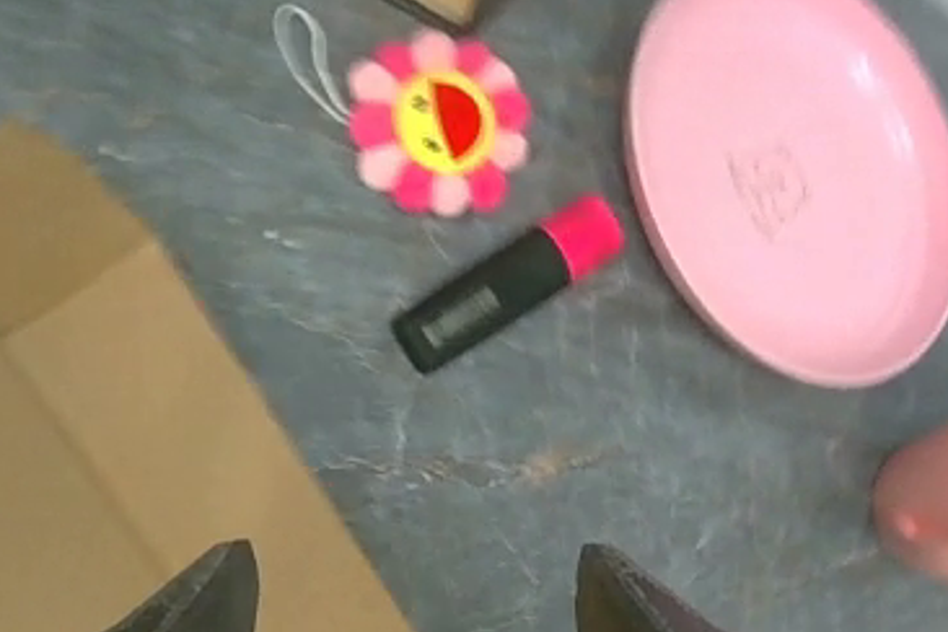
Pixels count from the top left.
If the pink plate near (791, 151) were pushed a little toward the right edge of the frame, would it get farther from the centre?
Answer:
Yes
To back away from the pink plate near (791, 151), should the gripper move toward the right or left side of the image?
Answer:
Left
